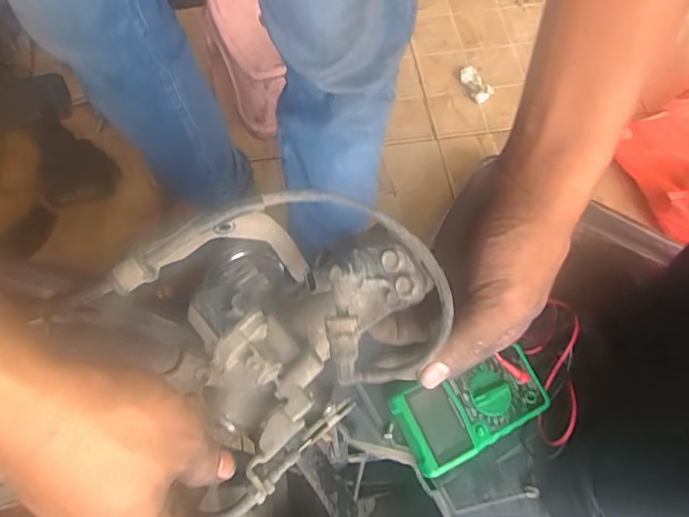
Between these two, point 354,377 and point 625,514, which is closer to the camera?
point 354,377

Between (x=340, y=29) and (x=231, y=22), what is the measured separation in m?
0.539

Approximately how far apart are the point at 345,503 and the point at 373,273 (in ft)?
0.550

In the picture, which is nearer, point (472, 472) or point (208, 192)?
point (472, 472)

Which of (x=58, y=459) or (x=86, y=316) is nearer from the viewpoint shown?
(x=58, y=459)

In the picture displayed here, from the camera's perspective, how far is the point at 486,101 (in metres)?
1.035

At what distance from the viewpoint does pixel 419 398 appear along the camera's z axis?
48.1 centimetres

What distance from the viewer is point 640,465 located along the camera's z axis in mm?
416

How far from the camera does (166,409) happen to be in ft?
0.705

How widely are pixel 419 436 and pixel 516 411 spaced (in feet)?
0.322

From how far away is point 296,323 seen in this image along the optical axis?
30.3cm

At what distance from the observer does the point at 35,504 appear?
7.85 inches

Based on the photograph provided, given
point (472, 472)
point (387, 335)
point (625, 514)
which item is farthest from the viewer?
point (472, 472)

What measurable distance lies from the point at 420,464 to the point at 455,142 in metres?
0.671

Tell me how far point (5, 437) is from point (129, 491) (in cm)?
4.9

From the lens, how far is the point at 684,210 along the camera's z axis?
34.55 inches

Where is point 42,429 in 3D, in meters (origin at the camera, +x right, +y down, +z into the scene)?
(-0.107, 0.060, 0.182)

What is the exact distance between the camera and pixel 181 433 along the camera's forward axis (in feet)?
0.718

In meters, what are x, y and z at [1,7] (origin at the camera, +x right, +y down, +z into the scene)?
(-0.703, -0.513, 1.052)

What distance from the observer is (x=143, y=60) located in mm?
560

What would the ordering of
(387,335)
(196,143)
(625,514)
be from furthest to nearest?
(196,143)
(625,514)
(387,335)

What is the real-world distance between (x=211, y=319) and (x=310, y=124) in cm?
34.4

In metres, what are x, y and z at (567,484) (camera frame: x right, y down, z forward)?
(0.193, 0.196, 0.469)
